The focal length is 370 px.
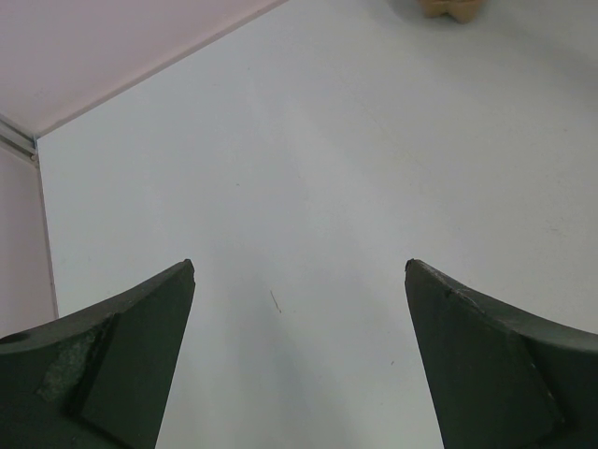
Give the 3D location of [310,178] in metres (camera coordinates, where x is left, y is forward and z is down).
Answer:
(-0.009, 0.408, -0.055)

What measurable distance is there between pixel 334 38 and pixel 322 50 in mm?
23

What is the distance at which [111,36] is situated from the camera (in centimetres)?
49.2

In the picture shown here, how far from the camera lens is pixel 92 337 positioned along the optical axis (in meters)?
0.079

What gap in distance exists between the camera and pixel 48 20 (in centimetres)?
44.8

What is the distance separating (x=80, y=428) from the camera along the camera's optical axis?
7.5 centimetres

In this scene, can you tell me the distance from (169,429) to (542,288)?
1.202 ft

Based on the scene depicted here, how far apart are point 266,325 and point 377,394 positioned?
4.73 inches

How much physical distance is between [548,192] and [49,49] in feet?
2.010

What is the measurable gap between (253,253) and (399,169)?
0.587 ft

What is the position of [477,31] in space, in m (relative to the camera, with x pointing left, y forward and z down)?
(-0.207, 0.425, -0.231)

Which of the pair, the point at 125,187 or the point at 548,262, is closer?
the point at 548,262

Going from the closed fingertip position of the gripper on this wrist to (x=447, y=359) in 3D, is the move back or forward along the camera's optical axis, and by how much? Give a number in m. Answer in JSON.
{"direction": "back", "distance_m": 0.041}

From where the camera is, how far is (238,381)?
1.142 ft

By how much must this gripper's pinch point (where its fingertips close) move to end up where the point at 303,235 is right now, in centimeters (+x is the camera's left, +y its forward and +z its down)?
(-0.3, 23.6, -0.9)

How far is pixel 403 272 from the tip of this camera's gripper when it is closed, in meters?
0.223

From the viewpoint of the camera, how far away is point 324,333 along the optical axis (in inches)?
13.59

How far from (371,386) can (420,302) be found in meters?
0.220

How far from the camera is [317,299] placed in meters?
0.358

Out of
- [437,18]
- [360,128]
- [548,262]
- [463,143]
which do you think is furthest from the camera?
[437,18]

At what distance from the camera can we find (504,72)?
398mm

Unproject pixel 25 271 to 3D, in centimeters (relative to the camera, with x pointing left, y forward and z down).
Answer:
(34.3, 44.8, 5.5)

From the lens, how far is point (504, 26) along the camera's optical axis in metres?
0.419

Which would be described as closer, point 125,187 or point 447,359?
point 447,359

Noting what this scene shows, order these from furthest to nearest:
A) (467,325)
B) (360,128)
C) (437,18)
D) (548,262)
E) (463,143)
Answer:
1. (437,18)
2. (360,128)
3. (463,143)
4. (548,262)
5. (467,325)

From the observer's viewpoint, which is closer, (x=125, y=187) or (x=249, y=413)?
(x=249, y=413)

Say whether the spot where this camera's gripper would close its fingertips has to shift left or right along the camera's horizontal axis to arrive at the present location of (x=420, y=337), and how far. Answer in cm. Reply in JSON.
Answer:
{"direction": "right", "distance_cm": 4.5}
